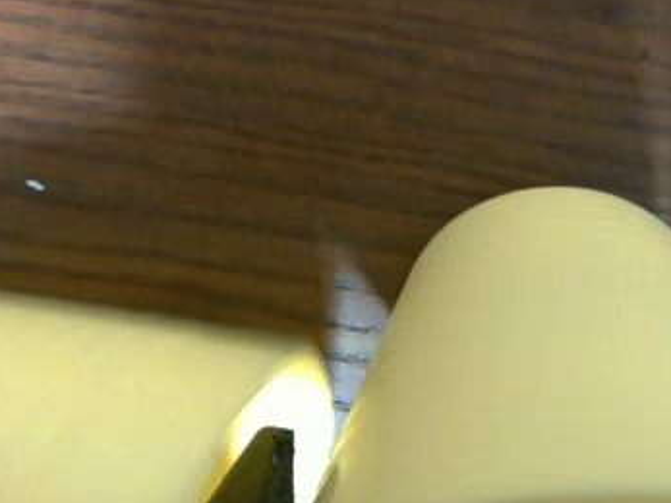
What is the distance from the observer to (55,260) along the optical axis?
0.14 meters

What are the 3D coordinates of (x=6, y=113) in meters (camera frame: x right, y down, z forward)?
(-0.071, -0.030, 0.131)

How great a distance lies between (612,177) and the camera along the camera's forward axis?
138 mm

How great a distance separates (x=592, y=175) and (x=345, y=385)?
0.07 meters

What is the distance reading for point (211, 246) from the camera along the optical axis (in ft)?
0.46

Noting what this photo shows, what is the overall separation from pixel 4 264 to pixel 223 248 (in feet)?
0.16

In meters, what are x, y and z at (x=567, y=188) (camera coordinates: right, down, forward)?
(0.050, -0.014, 0.137)

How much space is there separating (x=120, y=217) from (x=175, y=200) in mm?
13

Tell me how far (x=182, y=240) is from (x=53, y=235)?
29 mm

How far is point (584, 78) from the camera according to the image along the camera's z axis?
0.13 meters

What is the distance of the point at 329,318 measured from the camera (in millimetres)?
144

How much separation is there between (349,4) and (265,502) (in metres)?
0.10

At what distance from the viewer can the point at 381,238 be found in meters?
0.14

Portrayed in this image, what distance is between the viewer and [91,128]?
132mm

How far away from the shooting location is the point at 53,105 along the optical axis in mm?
130

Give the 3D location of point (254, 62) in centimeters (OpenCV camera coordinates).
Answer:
(-1.7, -3.9, 12.9)

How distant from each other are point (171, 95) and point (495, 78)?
0.07m

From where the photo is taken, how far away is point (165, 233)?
13.8cm
